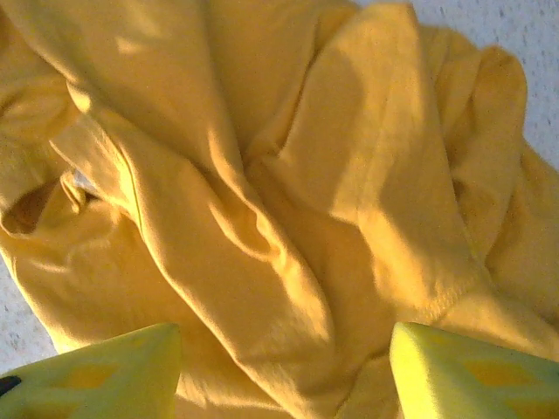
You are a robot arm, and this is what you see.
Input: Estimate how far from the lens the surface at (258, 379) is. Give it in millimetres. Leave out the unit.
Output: 191
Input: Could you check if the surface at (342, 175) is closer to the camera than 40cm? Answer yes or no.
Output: Yes.
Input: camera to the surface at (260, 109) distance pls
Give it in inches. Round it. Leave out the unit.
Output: 9
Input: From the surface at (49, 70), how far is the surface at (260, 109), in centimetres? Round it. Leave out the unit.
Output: 14
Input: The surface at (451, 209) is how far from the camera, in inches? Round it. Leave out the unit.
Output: 8
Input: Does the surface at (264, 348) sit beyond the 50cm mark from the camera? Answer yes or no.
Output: No.
